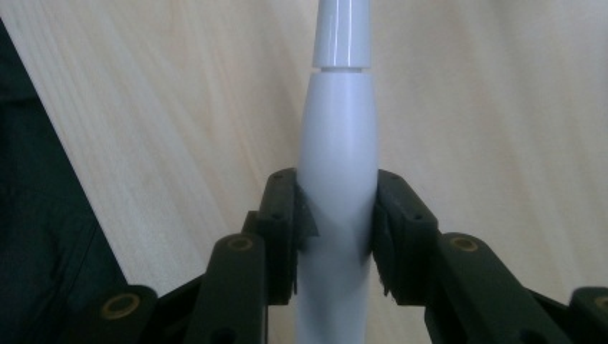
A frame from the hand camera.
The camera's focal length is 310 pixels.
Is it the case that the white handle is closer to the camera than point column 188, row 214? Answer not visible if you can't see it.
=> Yes.
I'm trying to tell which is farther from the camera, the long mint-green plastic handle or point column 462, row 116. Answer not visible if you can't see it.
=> not visible
